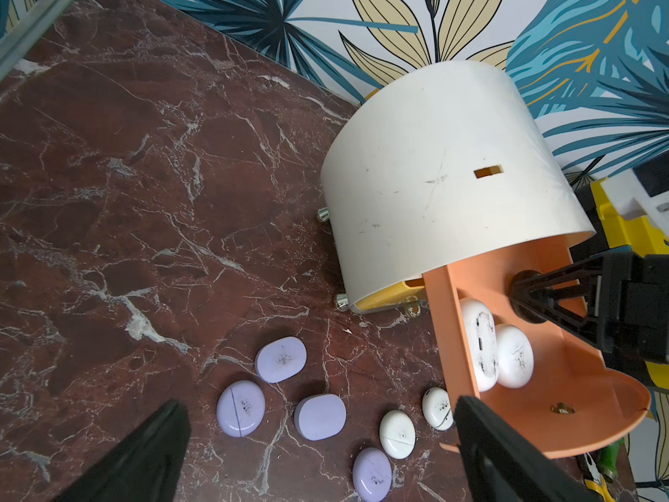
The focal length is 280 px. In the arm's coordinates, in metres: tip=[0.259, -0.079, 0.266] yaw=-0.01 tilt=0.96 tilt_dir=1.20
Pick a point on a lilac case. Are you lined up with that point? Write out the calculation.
Lilac case: pixel (242, 403)
Where the gripper would land if it went straight down: (216, 387)
Gap right in the image ~ 0.024 m
Gap up in the image ~ -0.014 m
Image right, in the arm's axes = (cos(yaw), sin(yaw)) = (cos(-0.01), sin(-0.01)) = (1.000, -0.010)
Image up, in the arm's axes = (-sin(yaw), cos(yaw)) = (0.010, 1.000)
Move = gap right * image right + gap up * image up = 0.024 * (1.000, -0.010) + (-0.014) * (0.010, 1.000) = (0.024, -0.014) m
Goal = tip + move = (0.259, -0.079) + (0.024, -0.014) = (0.283, -0.093) m
Distance to move = sqrt(0.024**2 + (-0.014)**2) = 0.028 m
Lined up (within 0.02 m)? 0.028 >= 0.02, so no
